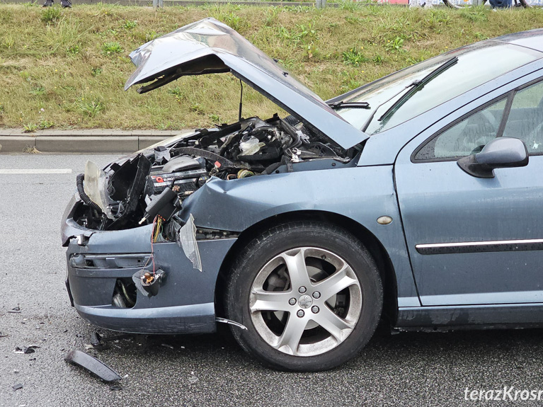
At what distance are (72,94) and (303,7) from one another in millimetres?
4767

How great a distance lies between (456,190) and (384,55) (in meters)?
8.24

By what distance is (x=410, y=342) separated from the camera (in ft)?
11.0

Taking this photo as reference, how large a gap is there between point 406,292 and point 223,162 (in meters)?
1.12

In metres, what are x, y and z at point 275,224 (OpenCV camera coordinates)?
(0.02, 0.10, 2.96)

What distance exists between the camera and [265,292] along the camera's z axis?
2965 millimetres

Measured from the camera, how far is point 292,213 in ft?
9.62

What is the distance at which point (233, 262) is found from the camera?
296cm

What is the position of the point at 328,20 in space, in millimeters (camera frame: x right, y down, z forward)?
(1050, -3357, 11390)

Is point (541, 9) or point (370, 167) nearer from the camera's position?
point (370, 167)

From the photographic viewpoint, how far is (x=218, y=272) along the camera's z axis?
2.94 metres

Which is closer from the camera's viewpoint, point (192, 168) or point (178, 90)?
point (192, 168)

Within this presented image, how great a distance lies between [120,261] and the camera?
2.97m

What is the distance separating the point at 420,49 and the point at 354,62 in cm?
128

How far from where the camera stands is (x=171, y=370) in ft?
10.2

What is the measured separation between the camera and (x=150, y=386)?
9.76ft

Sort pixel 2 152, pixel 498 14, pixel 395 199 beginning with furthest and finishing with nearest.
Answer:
pixel 498 14 > pixel 2 152 > pixel 395 199

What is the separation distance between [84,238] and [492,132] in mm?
2039

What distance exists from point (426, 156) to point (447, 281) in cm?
60

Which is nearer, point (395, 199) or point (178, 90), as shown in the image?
point (395, 199)

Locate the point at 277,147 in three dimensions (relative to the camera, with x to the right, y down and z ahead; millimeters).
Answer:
(33, -292, 3248)

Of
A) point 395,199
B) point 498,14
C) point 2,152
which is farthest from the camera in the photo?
point 498,14

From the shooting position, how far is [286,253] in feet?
9.56
